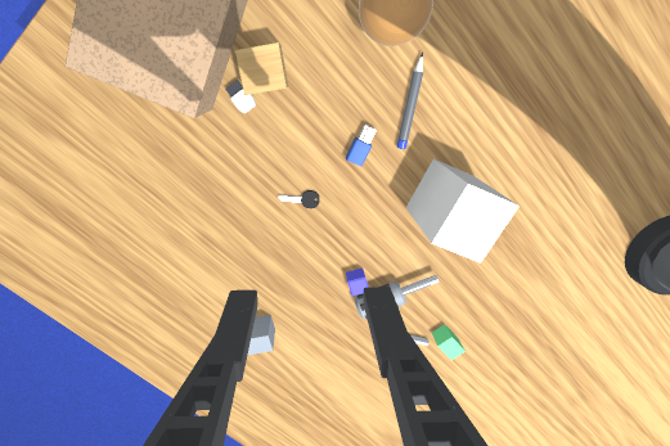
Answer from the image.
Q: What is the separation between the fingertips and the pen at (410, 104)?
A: The gap between the jaw tips and the pen at (410, 104) is about 23.3cm.
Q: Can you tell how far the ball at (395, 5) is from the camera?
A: From where the picture was taken, the ball at (395, 5) is about 24.3cm away.
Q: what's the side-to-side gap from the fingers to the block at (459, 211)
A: With respect to the gripper tips, the lateral displacement of the block at (459, 211) is 12.2cm to the right.
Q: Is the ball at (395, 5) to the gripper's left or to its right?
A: Relative to the end effector, the ball at (395, 5) falls on the right.
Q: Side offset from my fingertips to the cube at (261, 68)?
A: The left/right displacement of the cube at (261, 68) relative to the tool tip is 3.7cm to the left.
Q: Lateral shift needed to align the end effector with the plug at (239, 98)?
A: The lateral shift required before the jaws line up with the plug at (239, 98) is 6.1cm to the left.
